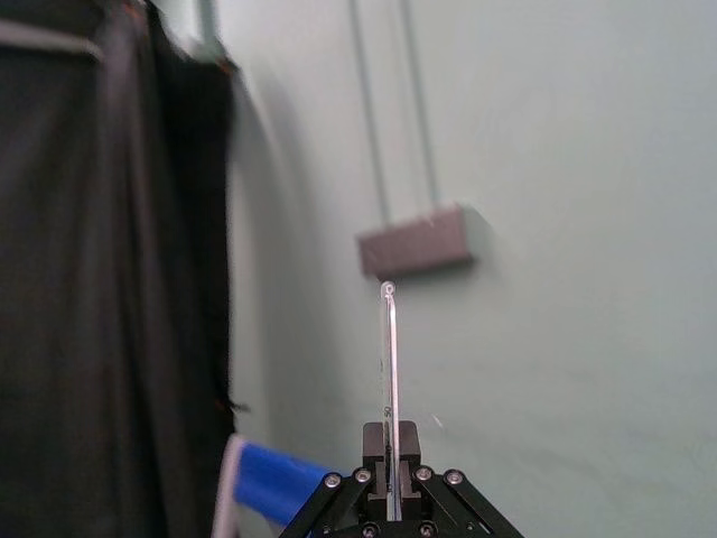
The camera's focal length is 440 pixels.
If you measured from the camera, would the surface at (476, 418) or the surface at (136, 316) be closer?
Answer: surface at (476, 418)
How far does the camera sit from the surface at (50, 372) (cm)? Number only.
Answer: 104.8
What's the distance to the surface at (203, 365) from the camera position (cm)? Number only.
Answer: 97.5
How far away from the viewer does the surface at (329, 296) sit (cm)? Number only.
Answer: 106.7
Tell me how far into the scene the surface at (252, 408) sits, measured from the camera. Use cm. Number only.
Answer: 140.3
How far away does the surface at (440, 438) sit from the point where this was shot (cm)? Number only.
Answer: 82.8
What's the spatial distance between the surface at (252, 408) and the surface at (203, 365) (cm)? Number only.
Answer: 48.2
